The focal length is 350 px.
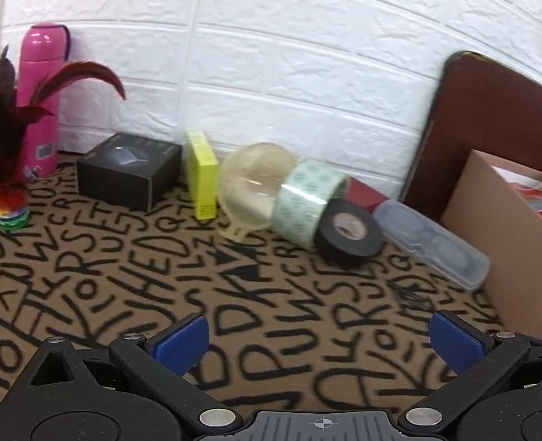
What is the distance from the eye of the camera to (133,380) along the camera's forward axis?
0.078 meters

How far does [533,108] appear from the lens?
387 millimetres

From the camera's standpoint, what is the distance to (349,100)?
1.403ft

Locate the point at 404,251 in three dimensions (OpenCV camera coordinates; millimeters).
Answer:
(159, 36, 398)

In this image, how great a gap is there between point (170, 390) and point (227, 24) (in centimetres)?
41.6

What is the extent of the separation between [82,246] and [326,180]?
0.250m

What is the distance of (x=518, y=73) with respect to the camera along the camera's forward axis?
1.202 ft

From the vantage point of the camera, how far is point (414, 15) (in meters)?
0.360

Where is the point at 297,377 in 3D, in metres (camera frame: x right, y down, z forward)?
(0.017, 0.112, 0.235)

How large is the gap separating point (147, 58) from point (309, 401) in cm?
42.2

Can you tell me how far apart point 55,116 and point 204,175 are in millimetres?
248

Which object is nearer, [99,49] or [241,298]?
[241,298]

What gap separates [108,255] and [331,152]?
0.310 metres

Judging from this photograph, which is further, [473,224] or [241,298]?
[473,224]

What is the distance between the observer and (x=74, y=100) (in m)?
0.426

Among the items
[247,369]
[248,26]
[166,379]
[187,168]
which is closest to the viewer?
[166,379]

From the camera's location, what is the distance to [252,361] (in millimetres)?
243

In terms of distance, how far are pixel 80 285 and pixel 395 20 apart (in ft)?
1.470

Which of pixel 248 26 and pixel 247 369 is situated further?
pixel 248 26

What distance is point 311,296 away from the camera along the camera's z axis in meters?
0.310

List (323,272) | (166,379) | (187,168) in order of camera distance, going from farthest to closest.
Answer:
(187,168), (323,272), (166,379)

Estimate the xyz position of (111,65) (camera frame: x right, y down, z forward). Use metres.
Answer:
(-0.219, -0.205, 0.404)

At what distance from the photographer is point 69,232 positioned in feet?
1.056
